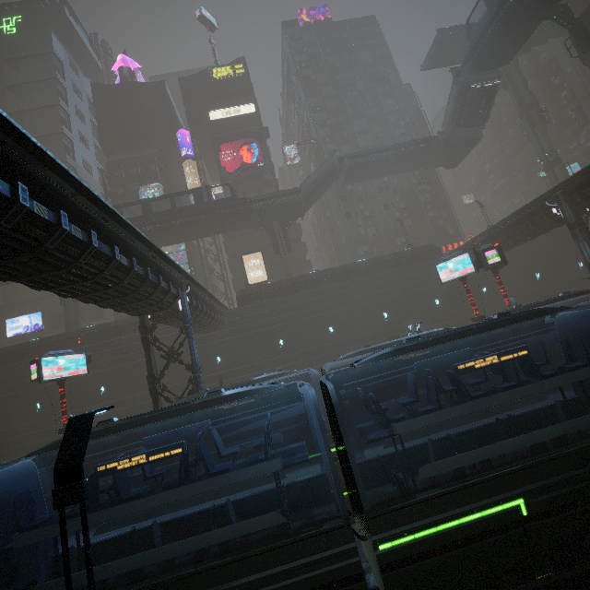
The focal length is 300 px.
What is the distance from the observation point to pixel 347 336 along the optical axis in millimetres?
31422

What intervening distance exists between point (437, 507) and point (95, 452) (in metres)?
33.1

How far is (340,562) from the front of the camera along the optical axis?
19.4 ft

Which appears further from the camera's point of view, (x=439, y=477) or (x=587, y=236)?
(x=587, y=236)

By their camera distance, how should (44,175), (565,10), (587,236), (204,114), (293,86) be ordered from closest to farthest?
(44,175) → (587,236) → (565,10) → (204,114) → (293,86)

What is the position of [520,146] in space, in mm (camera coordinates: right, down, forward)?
(49903, -32962, 65312)

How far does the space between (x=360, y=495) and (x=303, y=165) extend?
64.5 meters

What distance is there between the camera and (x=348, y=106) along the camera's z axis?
4891cm

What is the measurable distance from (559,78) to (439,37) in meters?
33.6

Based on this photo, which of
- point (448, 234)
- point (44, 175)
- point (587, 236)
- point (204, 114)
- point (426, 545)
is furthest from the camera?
point (204, 114)

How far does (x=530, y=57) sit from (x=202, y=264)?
74785 mm

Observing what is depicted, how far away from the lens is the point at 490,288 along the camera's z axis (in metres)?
33.1

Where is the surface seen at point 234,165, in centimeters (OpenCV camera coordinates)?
(-922, -1977, 4503)

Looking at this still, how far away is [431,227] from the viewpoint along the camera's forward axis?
4491cm

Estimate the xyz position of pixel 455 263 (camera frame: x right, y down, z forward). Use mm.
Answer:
(11026, -2180, 20219)

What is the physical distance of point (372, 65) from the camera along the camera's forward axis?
175 ft

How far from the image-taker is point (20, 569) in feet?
23.3

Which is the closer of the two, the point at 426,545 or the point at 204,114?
the point at 426,545

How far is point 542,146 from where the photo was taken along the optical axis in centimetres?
4162

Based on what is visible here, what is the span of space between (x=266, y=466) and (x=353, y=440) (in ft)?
24.1

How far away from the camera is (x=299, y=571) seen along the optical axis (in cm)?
586

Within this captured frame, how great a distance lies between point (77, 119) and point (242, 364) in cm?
6281

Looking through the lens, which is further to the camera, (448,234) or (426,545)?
(448,234)
